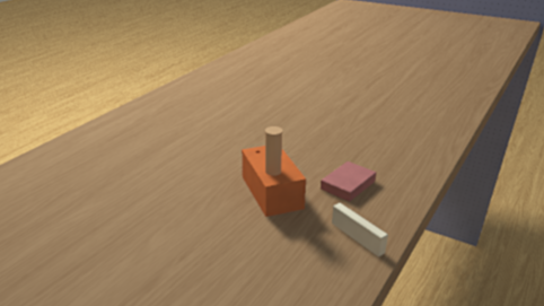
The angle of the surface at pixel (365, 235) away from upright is 1 degree.
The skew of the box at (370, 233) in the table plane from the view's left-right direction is 53 degrees.
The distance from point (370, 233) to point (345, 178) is 4.7 in.
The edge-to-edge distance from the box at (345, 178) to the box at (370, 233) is 1.7 in.
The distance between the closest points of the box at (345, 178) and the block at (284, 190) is 1.4 in.
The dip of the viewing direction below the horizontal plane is 29 degrees.
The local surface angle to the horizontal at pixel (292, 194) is 90 degrees.
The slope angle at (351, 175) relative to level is 0 degrees.
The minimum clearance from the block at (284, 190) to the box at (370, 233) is 1.6 in.
